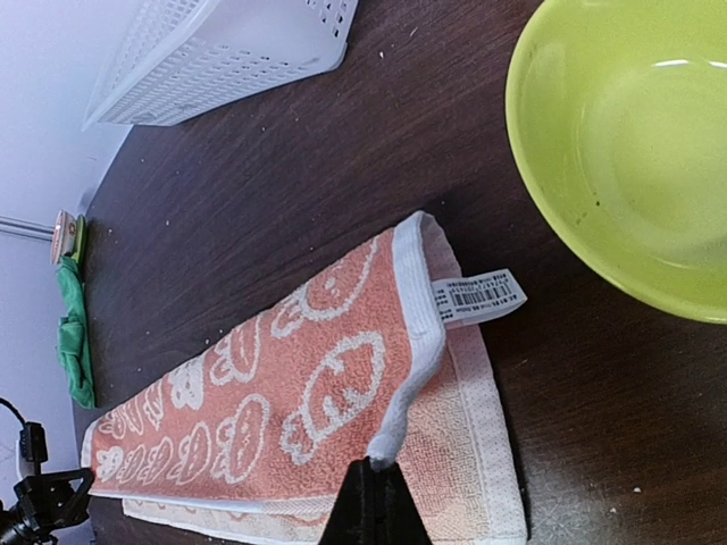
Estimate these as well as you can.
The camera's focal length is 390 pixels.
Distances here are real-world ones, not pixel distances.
- the spot at (119, 434) distance from the spot at (149, 295): 15.4 cm.
- the spot at (457, 168) distance from the spot at (85, 458): 52.7 cm.
- the spot at (360, 190) distance from the spot at (553, 438): 14.6 cm.
- the spot at (85, 458) observed depth: 35.6 cm.
- distance from camera to the spot at (119, 434): 32.1 cm.
- the spot at (149, 295) observed depth: 35.1 cm.
- estimated depth of the spot at (457, 168): 16.3 cm.
- the spot at (360, 190) z-depth: 19.5 cm.
